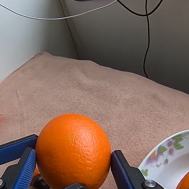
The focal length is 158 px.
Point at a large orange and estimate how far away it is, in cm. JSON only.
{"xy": [73, 151], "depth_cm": 10.3}
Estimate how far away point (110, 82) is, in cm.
27.3
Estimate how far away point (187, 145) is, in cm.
14.5
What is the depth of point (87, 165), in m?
0.101
